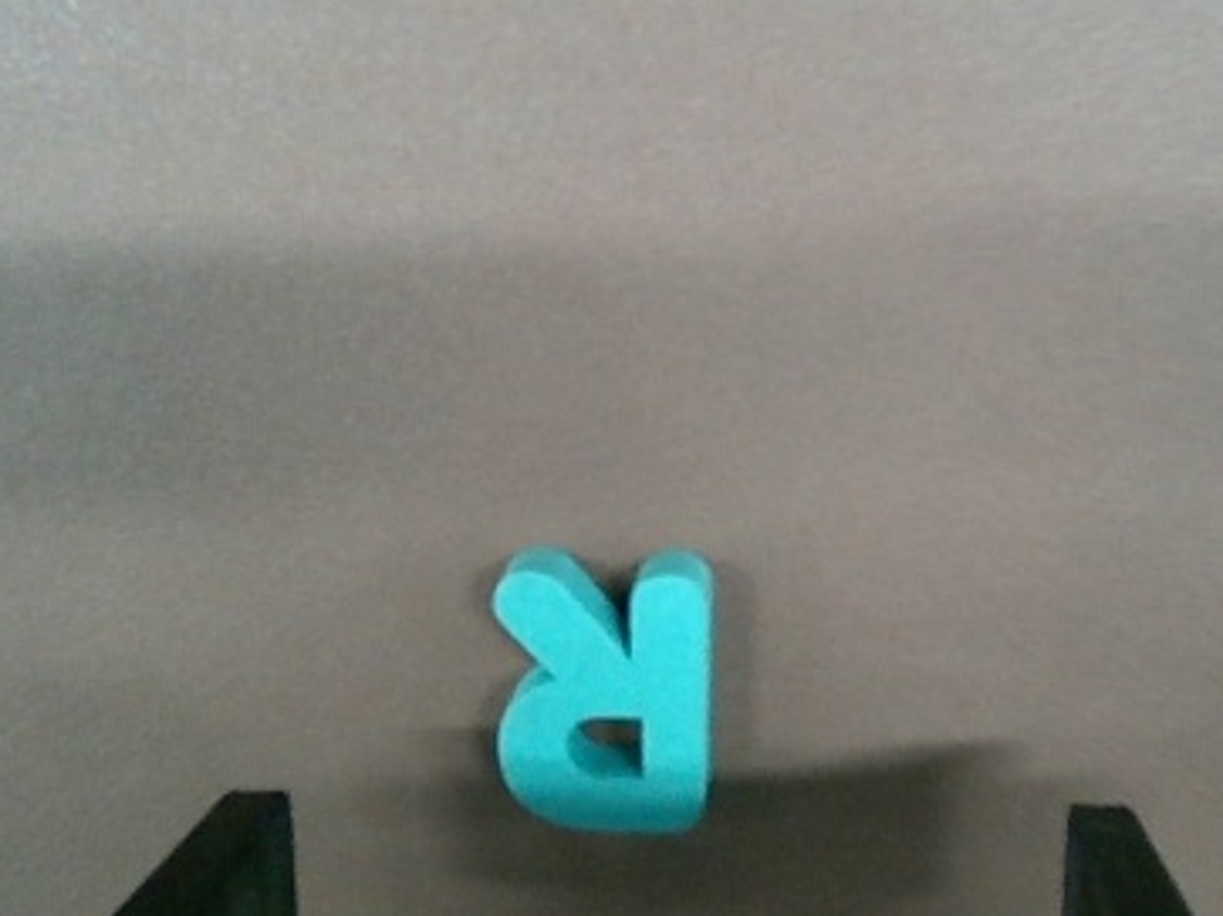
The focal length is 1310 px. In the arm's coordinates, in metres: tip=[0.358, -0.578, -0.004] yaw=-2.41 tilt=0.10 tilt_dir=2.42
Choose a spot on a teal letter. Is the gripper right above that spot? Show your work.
Teal letter: pixel (606, 670)
Going straight down, the gripper lands at: (683, 855)
Error right in the picture ~ -0.008 m
Error up in the picture ~ 0.029 m
Picture right, in the arm's axes = (cos(yaw), sin(yaw)) = (cos(-2.41), sin(-2.41)) = (-0.744, -0.668)
Picture up, in the arm's axes = (-sin(yaw), cos(yaw)) = (0.668, -0.744)
Move = error right * picture right + error up * picture up = -0.008 * (-0.744, -0.668) + 0.029 * (0.668, -0.744) = (0.025, -0.016) m
New position = tip + move = (0.358, -0.578) + (0.025, -0.016) = (0.383, -0.594) m
Distance to move = sqrt(0.025**2 + (-0.016)**2) = 0.030 m
Lined up (within 0.02 m)? 0.030 >= 0.02, so no
